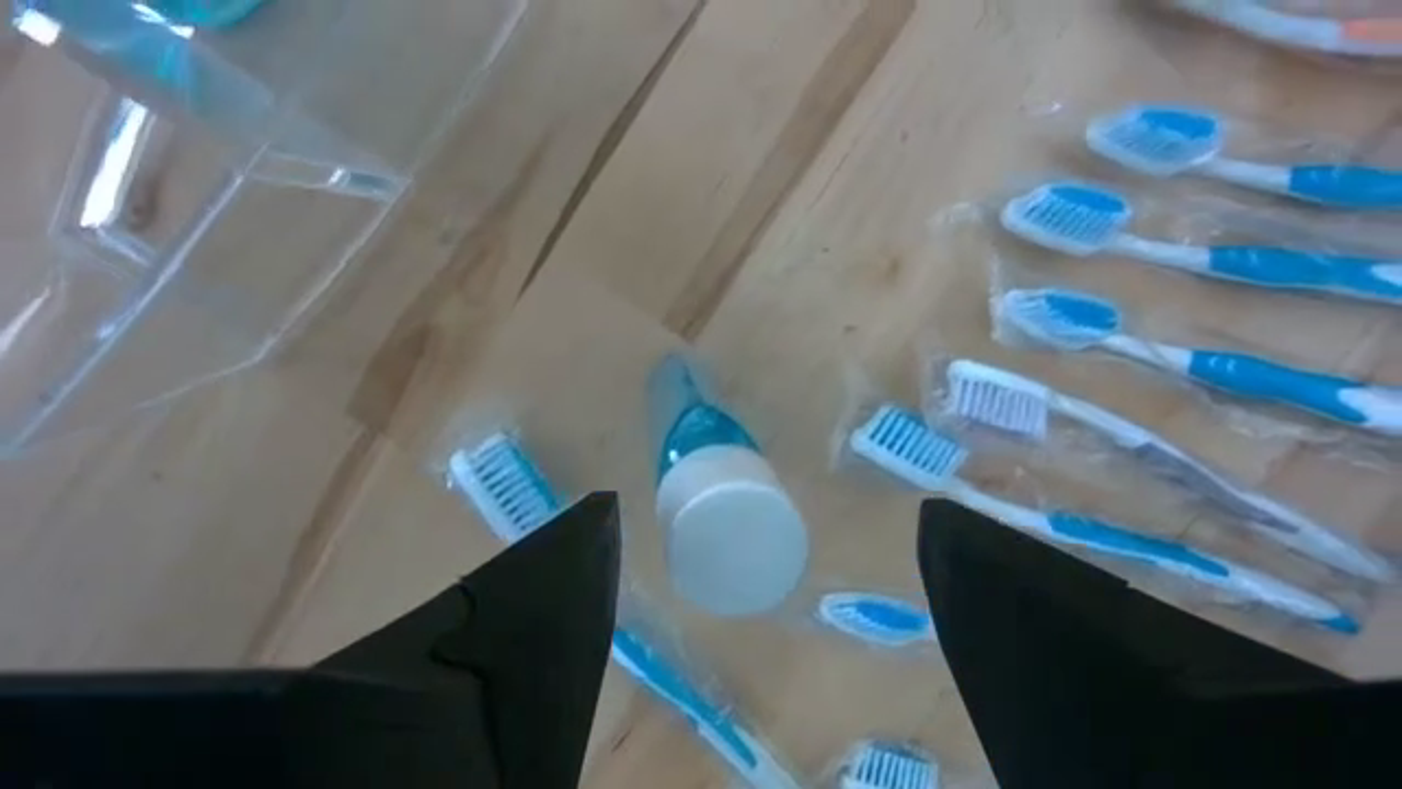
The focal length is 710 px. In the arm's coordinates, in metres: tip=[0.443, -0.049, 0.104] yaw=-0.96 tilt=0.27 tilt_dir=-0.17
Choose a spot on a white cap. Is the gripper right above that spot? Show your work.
White cap: at (724, 522)
Going straight down, the gripper lands at: (772, 526)
Offset right in the image ≈ -0.008 m
Offset up in the image ≈ 0.002 m
Image right, in the arm's axes = (cos(yaw), sin(yaw)) = (cos(-0.96), sin(-0.96)) = (0.574, -0.819)
Image up, in the arm's axes = (-sin(yaw), cos(yaw)) = (0.819, 0.574)
Move = offset right × image right + offset up × image up = -0.008 × (0.574, -0.819) + 0.002 × (0.819, 0.574) = (-0.003, 0.008) m
Goal = tip + move = (0.443, -0.049) + (-0.003, 0.008) = (0.440, -0.041) m
Distance to move = √((-0.003)² + 0.008²) = 0.009 m
Lined up (within 0.02 m)? 0.009 < 0.02, so yes
